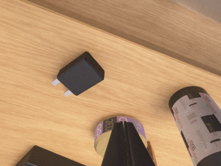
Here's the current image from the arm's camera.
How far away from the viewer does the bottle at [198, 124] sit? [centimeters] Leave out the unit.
17.4
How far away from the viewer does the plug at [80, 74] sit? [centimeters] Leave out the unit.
18.4
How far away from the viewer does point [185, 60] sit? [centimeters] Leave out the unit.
20.9
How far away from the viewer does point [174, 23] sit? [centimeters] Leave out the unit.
79.3
